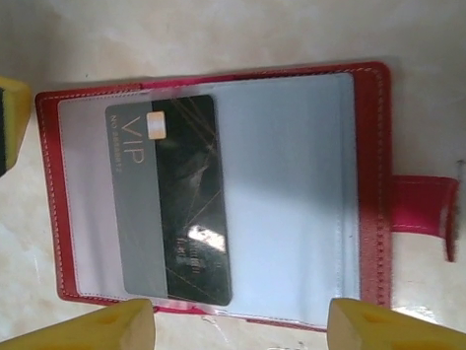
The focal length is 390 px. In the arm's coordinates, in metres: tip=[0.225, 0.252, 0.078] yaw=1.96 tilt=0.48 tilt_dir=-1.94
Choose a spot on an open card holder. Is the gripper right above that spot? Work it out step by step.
Open card holder: at (290, 196)
Spot straight below the gripper: (300, 236)
Error right in the picture ≈ -0.004 m
Error up in the picture ≈ 0.017 m
Picture right, in the arm's axes = (cos(yaw), sin(yaw)) = (cos(1.96), sin(1.96)) = (-0.379, 0.925)
Picture up, in the arm's axes = (-sin(yaw), cos(yaw)) = (-0.925, -0.379)
Move = error right × picture right + error up × picture up = -0.004 × (-0.379, 0.925) + 0.017 × (-0.925, -0.379) = (-0.014, -0.010) m
New position = tip + move = (0.225, 0.252) + (-0.014, -0.010) = (0.211, 0.242) m
Distance to move = √((-0.014)² + (-0.010)²) = 0.017 m
Lined up (within 0.02 m)? 0.017 < 0.02, so yes
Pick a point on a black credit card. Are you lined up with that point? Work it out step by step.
Black credit card: at (169, 196)
Spot straight below the gripper: (300, 236)
Error right in the picture ≈ -0.057 m
Error up in the picture ≈ 0.014 m
Picture right, in the arm's axes = (cos(yaw), sin(yaw)) = (cos(1.96), sin(1.96)) = (-0.379, 0.925)
Picture up, in the arm's axes = (-sin(yaw), cos(yaw)) = (-0.925, -0.379)
Move = error right × picture right + error up × picture up = -0.057 × (-0.379, 0.925) + 0.014 × (-0.925, -0.379) = (0.009, -0.058) m
New position = tip + move = (0.225, 0.252) + (0.009, -0.058) = (0.234, 0.194) m
Distance to move = √(0.009² + (-0.058)²) = 0.059 m
Lined up (within 0.02 m)? 0.059 ≥ 0.02, so no
